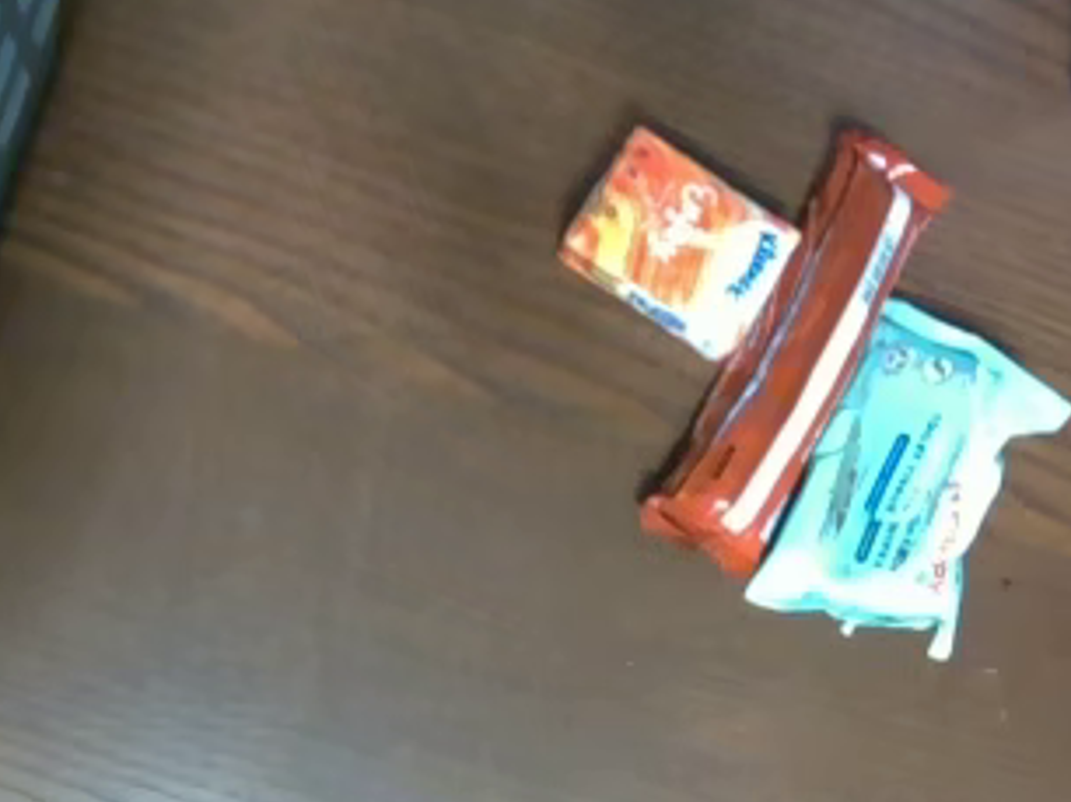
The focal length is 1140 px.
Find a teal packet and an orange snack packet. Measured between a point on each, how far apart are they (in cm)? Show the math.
Teal packet: pixel (908, 464), depth ~ 41.3 cm
Orange snack packet: pixel (719, 502), depth ~ 41.4 cm
Difference in the image plane ~ 7.0 cm
Depth difference = 41.4 - 41.3 = 0.1 cm
Total distance = sqrt(difference in the image plane**2 + depth difference**2) = sqrt(7.0**2 + 0.1**2) = 7.0 cm
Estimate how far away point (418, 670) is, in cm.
42.1
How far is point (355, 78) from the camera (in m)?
0.433
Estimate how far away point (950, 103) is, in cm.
46.7
